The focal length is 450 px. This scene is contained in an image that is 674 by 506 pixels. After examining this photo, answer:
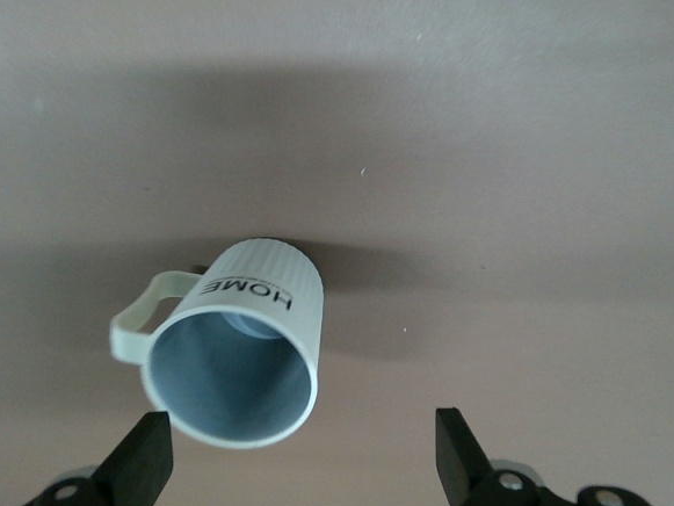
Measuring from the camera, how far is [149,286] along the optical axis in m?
0.30

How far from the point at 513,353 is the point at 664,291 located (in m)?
0.10

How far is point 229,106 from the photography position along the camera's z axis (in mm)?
257

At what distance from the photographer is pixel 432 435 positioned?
338 mm

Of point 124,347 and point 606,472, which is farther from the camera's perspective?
point 606,472

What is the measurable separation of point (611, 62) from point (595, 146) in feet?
0.15

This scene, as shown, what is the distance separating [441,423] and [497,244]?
0.545ft

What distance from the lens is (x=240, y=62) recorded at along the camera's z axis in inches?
9.73

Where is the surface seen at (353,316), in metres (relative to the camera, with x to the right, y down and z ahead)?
(0.011, 0.043, 0.304)

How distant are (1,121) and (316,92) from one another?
19.1 cm

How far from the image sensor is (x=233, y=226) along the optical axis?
285 millimetres

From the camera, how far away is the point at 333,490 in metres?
0.36

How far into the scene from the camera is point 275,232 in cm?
28.5

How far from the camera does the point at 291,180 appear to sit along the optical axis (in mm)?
271

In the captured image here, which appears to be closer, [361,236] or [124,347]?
[124,347]

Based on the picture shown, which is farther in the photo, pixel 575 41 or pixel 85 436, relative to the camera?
pixel 85 436

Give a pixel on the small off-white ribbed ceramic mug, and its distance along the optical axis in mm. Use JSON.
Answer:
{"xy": [245, 344], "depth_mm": 302}

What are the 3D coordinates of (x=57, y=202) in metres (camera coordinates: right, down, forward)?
(-0.179, -0.032, 0.284)
